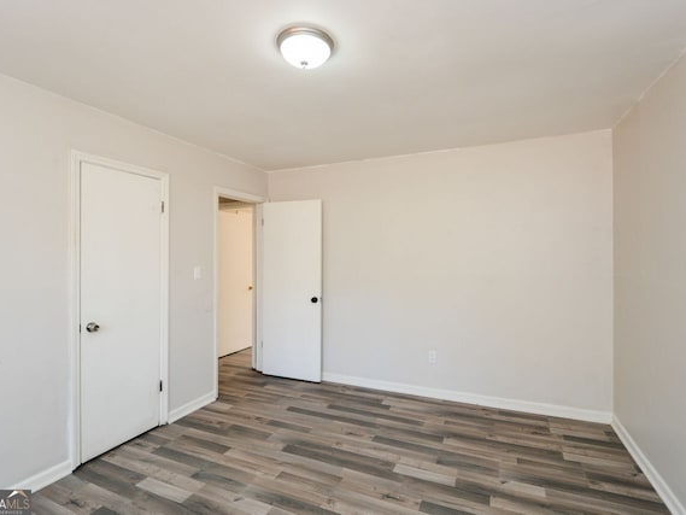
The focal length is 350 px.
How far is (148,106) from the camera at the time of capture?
97.3 inches

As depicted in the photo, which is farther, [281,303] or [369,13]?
[281,303]

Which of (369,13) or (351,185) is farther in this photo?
(351,185)

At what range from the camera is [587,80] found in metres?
2.13

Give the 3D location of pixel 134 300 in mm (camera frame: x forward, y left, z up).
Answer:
(2788, 1661, -346)

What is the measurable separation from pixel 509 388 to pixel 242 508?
99.6 inches

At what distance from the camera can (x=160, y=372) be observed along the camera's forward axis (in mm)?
3008

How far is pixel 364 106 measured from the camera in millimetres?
2487

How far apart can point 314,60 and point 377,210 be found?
223 cm

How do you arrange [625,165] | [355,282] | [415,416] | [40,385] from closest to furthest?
[40,385] → [625,165] → [415,416] → [355,282]

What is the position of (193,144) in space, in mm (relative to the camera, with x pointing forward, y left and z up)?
(3305, 1410, 1069)

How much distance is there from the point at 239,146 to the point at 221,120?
26.5 inches

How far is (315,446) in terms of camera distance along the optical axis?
2.70 m

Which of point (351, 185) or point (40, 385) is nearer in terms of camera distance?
point (40, 385)

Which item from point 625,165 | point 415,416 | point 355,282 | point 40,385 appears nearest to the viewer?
point 40,385

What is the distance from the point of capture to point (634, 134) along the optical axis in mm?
2511

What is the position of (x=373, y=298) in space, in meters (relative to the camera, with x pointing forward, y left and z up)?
(3.90, -0.33, -0.45)

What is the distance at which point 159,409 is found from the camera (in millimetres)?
3002

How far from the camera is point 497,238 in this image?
3367 millimetres

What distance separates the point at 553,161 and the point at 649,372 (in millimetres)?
1826

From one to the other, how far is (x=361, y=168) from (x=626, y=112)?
2322 mm

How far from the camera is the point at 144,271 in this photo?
2.86 m

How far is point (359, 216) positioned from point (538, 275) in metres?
1.87
